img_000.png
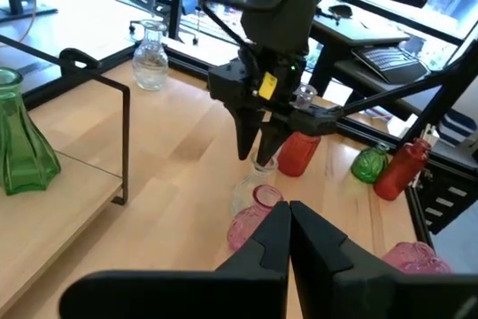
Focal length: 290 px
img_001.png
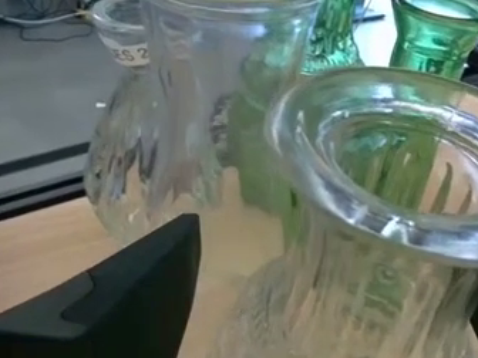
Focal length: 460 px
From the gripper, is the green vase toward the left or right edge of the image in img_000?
left
